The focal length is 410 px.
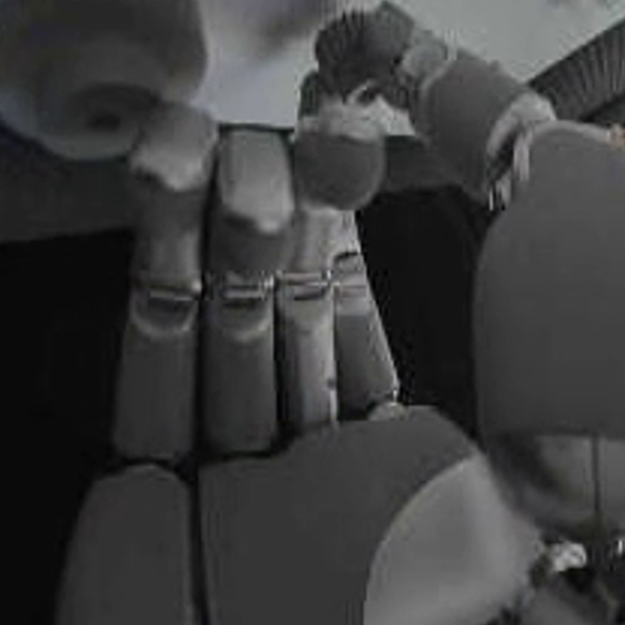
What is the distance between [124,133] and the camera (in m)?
0.105

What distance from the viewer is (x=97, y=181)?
187 millimetres

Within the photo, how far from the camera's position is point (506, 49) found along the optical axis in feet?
0.626

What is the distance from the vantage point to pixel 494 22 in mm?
157

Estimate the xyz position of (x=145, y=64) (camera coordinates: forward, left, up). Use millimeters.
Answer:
(88, 43, 45)

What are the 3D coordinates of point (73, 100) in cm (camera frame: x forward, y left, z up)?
(8.5, 6.0, 3.6)

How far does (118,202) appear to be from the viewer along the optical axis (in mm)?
225

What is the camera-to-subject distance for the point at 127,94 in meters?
0.092

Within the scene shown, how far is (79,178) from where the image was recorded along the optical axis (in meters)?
0.176

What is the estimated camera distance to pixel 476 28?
15.8cm

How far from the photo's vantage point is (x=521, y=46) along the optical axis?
0.630 ft

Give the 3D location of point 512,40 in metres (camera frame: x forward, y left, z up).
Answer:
(0.181, -0.108, 0.117)
